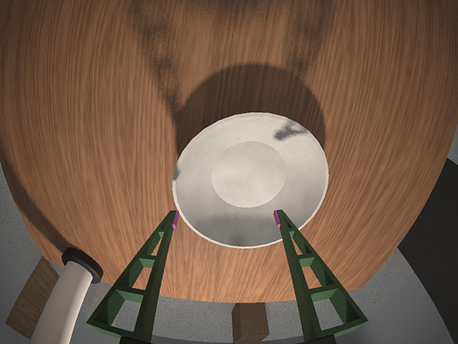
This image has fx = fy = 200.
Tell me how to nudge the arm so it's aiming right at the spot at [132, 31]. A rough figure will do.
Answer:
3 inches to the left / 6 inches up
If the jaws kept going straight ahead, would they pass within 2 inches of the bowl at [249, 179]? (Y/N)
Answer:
Y
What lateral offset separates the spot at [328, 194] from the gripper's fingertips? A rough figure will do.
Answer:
5 inches to the right
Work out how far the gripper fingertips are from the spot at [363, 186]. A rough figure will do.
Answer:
7 inches
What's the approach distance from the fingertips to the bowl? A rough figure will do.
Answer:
2 inches
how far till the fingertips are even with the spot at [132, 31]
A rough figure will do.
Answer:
2 inches
